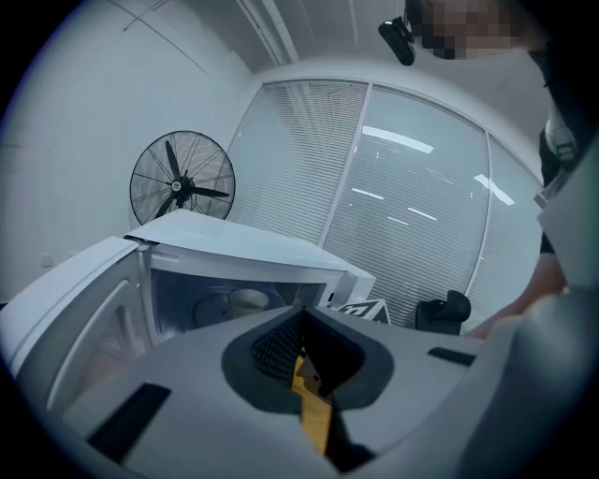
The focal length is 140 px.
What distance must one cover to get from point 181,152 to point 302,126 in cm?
89.3

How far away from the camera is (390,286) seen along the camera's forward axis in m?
0.745

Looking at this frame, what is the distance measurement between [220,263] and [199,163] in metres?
1.031

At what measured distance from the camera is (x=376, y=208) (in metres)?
0.777

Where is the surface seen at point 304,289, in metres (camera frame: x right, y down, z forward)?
(0.009, 0.118, 0.316)

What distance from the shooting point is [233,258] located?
0.508 ft

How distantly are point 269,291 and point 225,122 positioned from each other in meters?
1.519

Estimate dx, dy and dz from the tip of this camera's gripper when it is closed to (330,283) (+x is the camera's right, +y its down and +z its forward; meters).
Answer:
(0.052, 0.038, 0.165)

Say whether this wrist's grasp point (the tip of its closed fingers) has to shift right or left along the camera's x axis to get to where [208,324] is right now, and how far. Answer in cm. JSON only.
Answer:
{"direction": "left", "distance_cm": 21.1}

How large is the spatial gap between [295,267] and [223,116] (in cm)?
158.2

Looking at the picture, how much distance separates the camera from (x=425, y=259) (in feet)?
2.247

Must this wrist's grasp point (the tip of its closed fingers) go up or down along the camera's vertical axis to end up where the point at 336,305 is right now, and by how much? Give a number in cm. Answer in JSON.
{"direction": "down", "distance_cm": 9.4}

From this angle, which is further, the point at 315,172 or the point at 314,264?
the point at 315,172

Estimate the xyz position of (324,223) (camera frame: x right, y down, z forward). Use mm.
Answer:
(147, -97, 873)

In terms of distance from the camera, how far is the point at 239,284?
0.412 metres

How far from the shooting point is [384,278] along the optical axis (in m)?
0.759

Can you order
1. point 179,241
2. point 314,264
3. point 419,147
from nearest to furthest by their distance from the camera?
point 179,241
point 314,264
point 419,147

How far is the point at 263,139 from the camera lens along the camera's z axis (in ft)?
3.348

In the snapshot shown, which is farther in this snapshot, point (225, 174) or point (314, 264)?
point (225, 174)

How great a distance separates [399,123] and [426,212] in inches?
25.78

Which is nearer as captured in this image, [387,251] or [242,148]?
[387,251]

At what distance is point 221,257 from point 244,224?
0.988 metres

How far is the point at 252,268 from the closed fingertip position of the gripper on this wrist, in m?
0.094

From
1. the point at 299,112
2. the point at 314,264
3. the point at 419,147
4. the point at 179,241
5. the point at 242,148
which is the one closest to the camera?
the point at 179,241

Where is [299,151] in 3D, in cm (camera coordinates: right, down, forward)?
(-0.7, -63.4, 92.6)

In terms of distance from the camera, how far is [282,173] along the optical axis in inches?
38.00

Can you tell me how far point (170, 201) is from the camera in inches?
28.71
